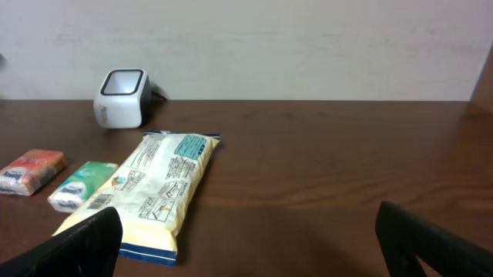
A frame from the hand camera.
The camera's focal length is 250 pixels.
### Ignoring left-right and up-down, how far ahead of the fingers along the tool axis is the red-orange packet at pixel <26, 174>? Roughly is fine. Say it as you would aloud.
twenty centimetres

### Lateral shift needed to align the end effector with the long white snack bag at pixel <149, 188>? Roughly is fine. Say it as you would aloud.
left eleven centimetres

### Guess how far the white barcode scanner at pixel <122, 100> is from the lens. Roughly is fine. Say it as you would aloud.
forty-six centimetres

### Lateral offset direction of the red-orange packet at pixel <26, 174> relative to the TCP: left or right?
left

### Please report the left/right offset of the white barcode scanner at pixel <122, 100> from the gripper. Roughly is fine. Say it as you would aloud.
left twenty-three centimetres

